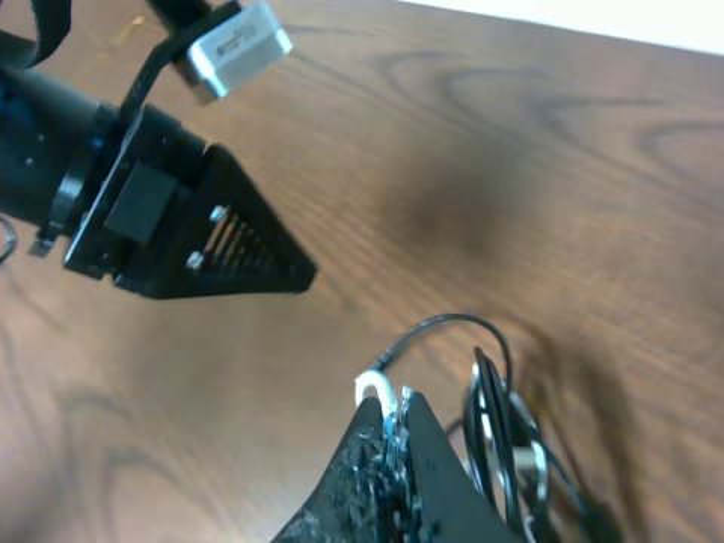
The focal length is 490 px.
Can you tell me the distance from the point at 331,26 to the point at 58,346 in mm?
483

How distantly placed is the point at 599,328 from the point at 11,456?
52.1 centimetres

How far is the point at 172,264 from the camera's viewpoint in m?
0.19

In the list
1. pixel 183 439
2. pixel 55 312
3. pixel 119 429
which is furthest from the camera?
pixel 55 312

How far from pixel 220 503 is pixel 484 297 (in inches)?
9.72

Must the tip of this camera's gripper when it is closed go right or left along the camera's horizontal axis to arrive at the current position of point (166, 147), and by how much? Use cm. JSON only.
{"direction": "left", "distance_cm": 7.4}

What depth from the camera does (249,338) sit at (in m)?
0.43

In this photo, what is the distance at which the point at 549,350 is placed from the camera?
0.33 m

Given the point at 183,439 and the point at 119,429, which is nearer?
the point at 183,439

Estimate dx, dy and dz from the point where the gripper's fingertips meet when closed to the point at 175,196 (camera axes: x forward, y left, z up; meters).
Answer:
(0.093, 0.074, 0.063)

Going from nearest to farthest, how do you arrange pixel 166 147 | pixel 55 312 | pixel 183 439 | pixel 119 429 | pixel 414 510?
pixel 414 510
pixel 166 147
pixel 183 439
pixel 119 429
pixel 55 312

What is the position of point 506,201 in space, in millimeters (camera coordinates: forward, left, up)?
(397, -118, 57)

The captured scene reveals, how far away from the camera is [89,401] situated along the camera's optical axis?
1.505 ft

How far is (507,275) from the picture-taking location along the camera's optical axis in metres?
0.36

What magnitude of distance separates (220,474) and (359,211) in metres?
0.24

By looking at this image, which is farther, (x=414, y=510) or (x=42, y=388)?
(x=42, y=388)

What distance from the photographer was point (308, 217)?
0.47m

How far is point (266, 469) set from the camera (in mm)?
363

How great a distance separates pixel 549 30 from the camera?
0.47 meters

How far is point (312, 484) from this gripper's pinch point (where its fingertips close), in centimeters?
27.7

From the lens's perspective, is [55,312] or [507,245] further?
[55,312]

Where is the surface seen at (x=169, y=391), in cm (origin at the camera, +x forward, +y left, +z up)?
(43.1, 16.6, -10.4)

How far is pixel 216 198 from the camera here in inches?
7.70

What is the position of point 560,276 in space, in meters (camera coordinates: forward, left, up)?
(0.349, -0.144, -0.004)

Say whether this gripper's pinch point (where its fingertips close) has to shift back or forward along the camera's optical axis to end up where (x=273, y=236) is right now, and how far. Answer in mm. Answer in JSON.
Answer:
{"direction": "forward", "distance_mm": 124}

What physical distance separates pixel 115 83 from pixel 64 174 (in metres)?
0.67

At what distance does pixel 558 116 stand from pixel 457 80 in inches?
4.56
